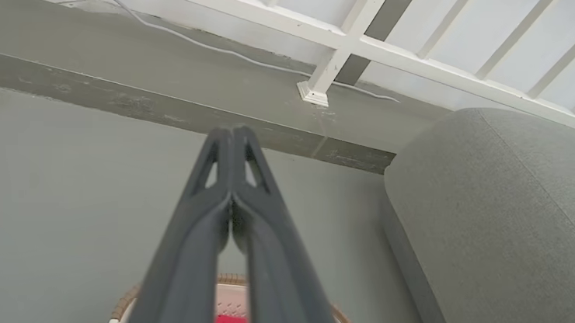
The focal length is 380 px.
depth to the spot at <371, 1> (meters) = 0.807
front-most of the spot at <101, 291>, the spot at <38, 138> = spot at <101, 291>
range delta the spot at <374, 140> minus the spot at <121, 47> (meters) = 0.197
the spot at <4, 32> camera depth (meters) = 0.618
